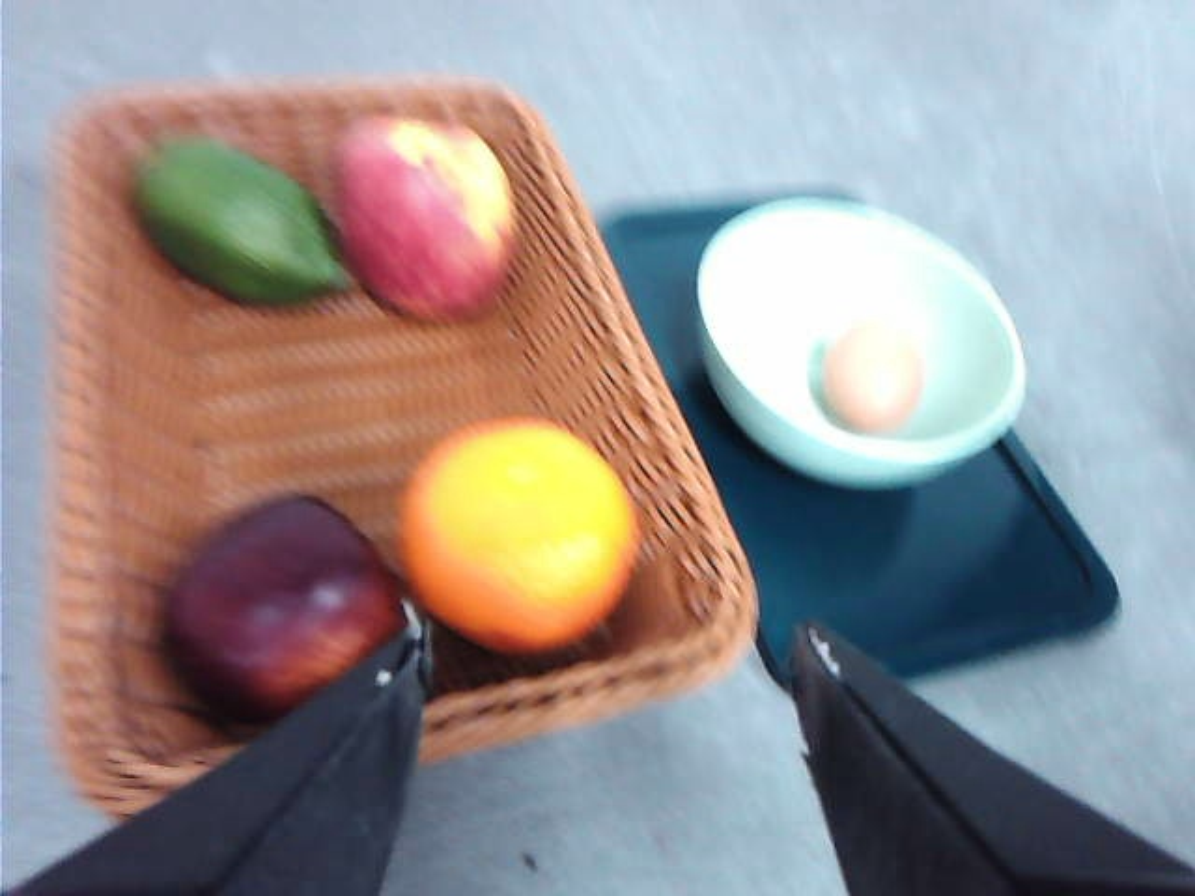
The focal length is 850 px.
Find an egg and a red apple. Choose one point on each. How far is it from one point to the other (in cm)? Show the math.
Egg: at (872, 372), depth ≈ 39.0 cm
Red apple: at (424, 210), depth ≈ 32.7 cm
Difference across the image ≈ 19.9 cm
Depth difference = 39.0 - 32.7 = 6.3 cm
Distance = √(difference across the image² + depth difference²) = √(19.9² + 6.3²) = 20.9 cm
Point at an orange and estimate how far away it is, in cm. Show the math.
Location: (516, 518)
Edge pixels: (419, 469), (617, 601)
Apparent span = √((617 - 419)² + (601 - 469)²) = 238 px
True span ≈ 7.7 cm
Depth = focal length · true span / apparent span = 850 · 7.7 / 238 = 27.5 cm
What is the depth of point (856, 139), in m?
0.541
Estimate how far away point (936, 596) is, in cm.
35.1
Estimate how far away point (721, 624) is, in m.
0.258
